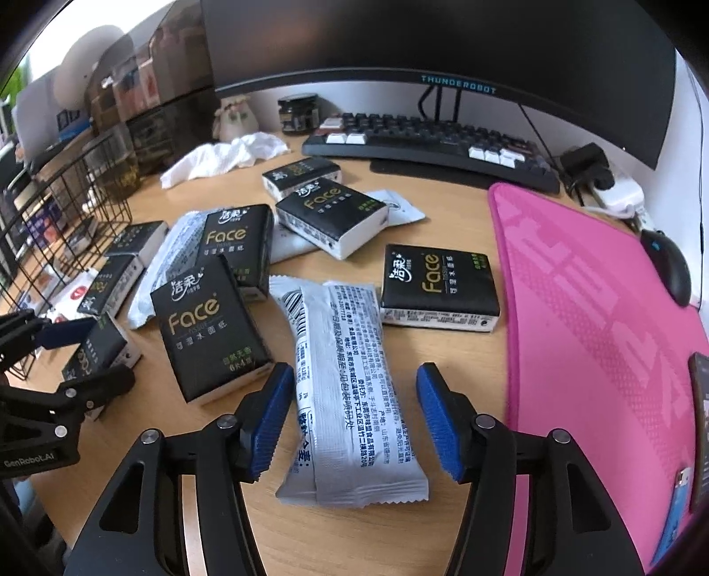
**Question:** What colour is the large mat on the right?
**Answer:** The large mat on the right is pink.

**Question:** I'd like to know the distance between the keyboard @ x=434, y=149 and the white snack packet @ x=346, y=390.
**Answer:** about 27.1 centimeters

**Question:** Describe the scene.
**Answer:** A wooden desk holds several black tissue packs marked "Face" and some white wrapped packets, one of them between the gripper's jaws. Behind them are a keyboard and a large dark monitor. A pink mat and a black mouse are on the right, and a black wire basket is on the left.

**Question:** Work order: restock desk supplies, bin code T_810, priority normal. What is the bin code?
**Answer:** The bin code is T_810.

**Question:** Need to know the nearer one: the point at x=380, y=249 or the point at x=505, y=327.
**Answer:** the point at x=505, y=327

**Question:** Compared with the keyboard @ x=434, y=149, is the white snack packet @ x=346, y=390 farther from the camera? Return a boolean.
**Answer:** false

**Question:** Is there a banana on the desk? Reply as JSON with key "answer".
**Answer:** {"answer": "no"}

